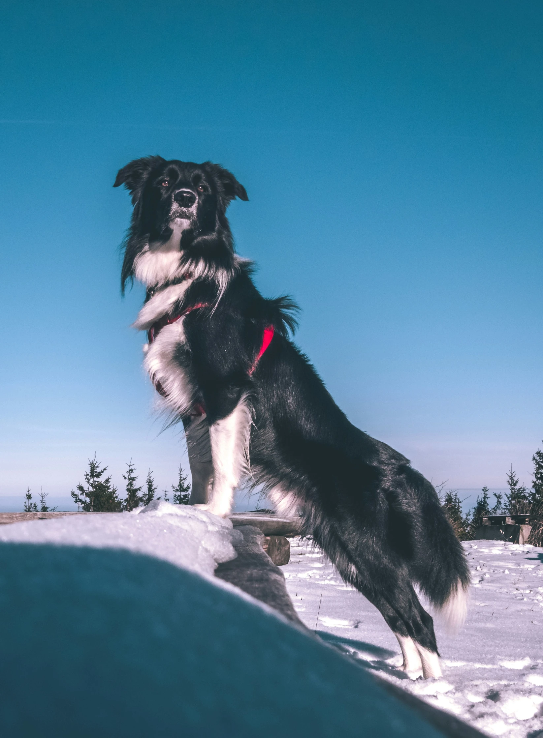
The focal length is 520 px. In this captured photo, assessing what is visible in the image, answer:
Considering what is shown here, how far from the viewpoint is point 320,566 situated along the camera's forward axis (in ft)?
19.0

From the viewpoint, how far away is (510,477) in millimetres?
12000

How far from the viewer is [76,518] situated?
3.78 feet

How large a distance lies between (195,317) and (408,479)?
1.51 metres

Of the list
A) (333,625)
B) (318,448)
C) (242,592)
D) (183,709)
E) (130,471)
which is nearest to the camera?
(183,709)

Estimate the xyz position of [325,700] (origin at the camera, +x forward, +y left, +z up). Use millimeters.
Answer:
(574, -59, -364)

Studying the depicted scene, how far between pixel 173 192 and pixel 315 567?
4.19 m

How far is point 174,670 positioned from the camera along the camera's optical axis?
569 mm

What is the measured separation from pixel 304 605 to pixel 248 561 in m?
2.77

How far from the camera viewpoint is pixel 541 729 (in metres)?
2.05

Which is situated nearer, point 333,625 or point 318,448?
point 318,448

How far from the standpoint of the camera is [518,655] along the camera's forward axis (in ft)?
10.2

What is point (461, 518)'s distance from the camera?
9758mm

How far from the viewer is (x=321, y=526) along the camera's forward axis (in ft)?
9.21

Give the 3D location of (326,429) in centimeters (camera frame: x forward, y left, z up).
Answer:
(295, -31, -34)

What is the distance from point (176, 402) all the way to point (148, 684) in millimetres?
2720

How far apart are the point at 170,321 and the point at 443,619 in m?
2.30

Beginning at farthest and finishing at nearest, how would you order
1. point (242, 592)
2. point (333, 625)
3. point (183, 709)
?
point (333, 625)
point (242, 592)
point (183, 709)

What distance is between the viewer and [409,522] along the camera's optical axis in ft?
9.17

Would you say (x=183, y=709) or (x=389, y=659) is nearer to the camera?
(x=183, y=709)

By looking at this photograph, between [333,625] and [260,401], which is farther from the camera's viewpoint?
[333,625]

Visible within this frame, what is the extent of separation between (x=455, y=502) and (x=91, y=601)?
32.8ft

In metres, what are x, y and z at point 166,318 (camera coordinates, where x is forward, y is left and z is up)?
(3.20, 0.64, 0.31)
